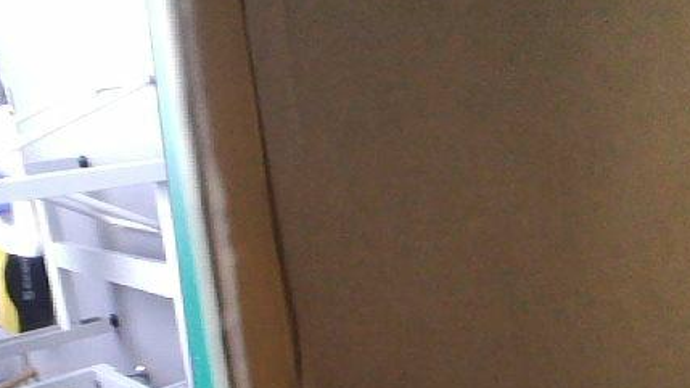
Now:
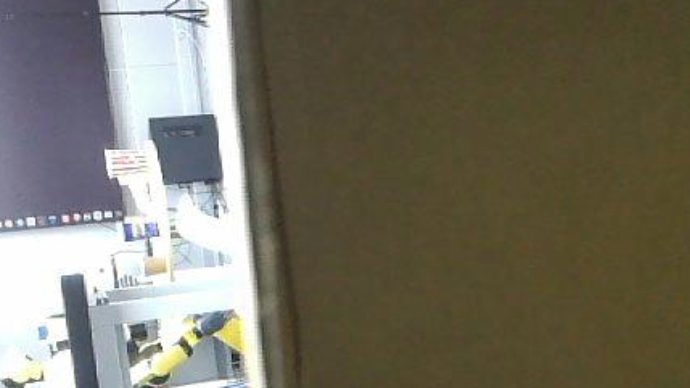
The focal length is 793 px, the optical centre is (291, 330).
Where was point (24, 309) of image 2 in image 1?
out of view
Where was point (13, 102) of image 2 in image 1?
out of view
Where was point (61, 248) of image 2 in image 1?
out of view
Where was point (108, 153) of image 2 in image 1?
out of view
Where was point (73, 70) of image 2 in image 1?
out of view
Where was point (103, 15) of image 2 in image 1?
out of view
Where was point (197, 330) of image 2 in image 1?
out of view
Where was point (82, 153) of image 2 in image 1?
out of view
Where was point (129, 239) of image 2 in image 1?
out of view
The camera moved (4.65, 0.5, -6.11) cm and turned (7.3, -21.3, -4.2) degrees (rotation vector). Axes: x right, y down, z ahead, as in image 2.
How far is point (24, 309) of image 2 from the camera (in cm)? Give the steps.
In image 1: out of view, so can't triangulate
Depth ≈ 488.5 cm
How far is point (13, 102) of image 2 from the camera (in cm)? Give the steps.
In image 1: out of view, so can't triangulate
Depth ≈ 460.9 cm
